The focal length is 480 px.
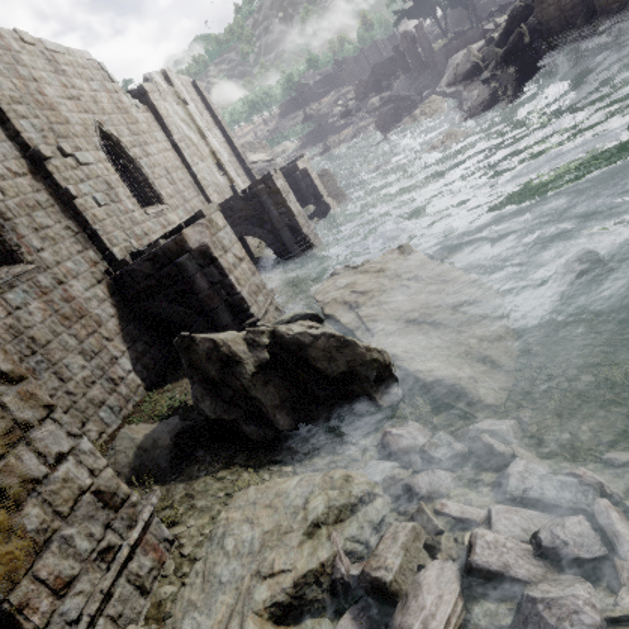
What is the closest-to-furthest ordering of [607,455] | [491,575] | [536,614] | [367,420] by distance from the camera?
[536,614] < [491,575] < [607,455] < [367,420]

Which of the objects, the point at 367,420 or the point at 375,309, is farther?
the point at 375,309

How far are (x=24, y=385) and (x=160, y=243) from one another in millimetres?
7176

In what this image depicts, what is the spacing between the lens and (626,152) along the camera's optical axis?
16.1m

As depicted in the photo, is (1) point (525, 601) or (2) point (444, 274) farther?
(2) point (444, 274)

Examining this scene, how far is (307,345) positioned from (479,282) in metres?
4.85

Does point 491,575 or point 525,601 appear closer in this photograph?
point 525,601

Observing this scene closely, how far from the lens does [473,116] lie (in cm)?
3356

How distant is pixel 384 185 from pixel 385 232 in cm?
1222

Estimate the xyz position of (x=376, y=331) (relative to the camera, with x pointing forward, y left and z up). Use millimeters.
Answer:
(10414, -1349, -407)

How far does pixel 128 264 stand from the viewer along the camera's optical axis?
12.7 m

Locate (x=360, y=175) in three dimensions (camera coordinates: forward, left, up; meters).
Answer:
(35.08, -3.24, 9.65)

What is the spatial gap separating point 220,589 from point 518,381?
5517 millimetres

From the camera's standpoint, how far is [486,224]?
52.6 ft

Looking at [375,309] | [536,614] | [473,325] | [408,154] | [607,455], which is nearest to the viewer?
[536,614]

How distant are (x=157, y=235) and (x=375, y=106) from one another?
56.5 m

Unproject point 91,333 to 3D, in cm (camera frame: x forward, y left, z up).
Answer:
(1118, 519, -47)

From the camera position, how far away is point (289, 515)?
19.6 feet

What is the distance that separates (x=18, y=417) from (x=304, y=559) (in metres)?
3.65

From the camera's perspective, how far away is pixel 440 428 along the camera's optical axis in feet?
24.3

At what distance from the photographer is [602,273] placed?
33.3 ft

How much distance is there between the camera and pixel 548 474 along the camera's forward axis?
529 cm

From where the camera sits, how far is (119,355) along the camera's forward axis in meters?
11.7
